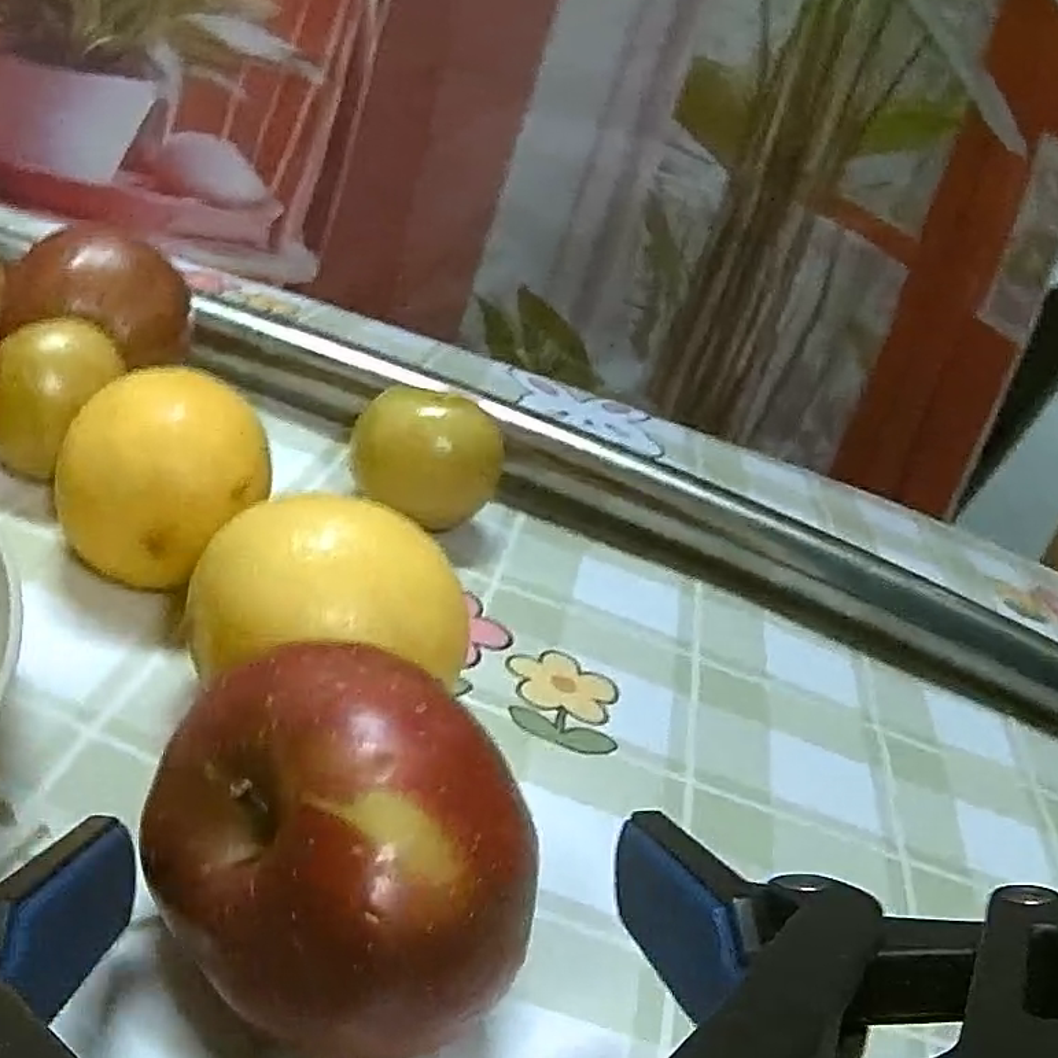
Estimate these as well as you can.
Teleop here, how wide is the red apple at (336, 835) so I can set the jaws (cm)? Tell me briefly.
It's about 4.9 cm across.

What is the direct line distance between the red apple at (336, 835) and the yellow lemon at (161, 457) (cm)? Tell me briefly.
Roughly 13.5 cm in a straight line.

